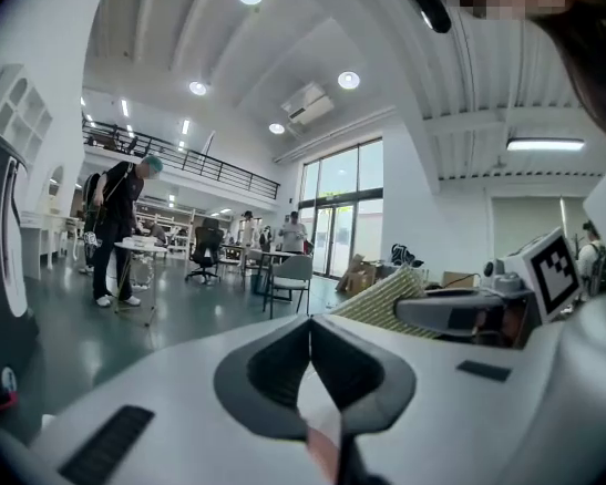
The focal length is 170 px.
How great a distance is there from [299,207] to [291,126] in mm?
3021

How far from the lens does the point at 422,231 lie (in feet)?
10.106

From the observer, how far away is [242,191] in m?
5.737

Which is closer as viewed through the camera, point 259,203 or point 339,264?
point 339,264

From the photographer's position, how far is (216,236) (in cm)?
277.4

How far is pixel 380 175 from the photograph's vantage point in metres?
4.175

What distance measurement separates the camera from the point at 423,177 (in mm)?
3062

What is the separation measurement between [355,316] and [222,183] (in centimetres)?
616.4

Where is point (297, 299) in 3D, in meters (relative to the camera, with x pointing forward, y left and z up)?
(2.651, 0.093, -0.929)

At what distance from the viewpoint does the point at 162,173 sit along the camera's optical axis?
399.5 cm

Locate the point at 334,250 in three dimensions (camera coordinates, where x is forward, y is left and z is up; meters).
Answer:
(5.142, -0.964, -0.264)

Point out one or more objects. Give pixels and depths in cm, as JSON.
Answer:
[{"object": "scrubber", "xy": [384, 296], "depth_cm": 16.7}]

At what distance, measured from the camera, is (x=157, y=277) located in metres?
2.364

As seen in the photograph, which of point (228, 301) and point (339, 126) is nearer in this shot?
point (228, 301)

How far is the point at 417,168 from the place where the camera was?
3.167m

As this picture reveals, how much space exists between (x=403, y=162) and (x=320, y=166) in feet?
10.532

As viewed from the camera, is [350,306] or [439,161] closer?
[350,306]

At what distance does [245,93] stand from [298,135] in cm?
240.0
